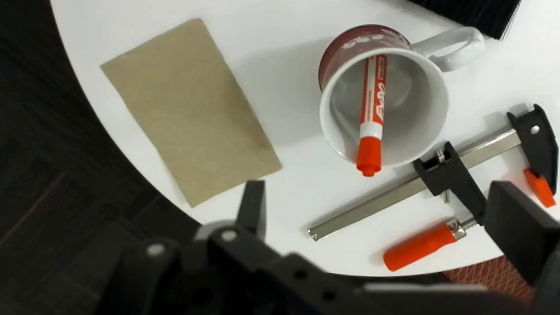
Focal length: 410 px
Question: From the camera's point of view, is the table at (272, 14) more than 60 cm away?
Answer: No.

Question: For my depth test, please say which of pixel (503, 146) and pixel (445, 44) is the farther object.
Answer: Pixel (503, 146).

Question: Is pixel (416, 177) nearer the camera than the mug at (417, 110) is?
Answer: No.

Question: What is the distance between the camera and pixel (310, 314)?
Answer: Around 8 cm.

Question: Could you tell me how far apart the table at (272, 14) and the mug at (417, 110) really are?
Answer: Around 14 cm.

